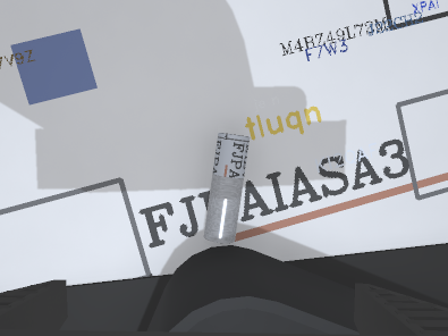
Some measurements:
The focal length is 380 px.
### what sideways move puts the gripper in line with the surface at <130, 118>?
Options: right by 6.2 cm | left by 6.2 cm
left by 6.2 cm

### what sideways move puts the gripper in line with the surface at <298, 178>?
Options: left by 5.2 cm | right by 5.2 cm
right by 5.2 cm

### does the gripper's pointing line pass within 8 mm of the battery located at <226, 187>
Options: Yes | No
No

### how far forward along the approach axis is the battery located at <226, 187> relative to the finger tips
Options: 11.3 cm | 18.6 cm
11.3 cm

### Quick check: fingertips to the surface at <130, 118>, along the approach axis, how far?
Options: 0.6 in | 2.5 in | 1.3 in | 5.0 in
5.0 in

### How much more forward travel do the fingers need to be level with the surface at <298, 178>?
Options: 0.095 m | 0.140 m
0.140 m

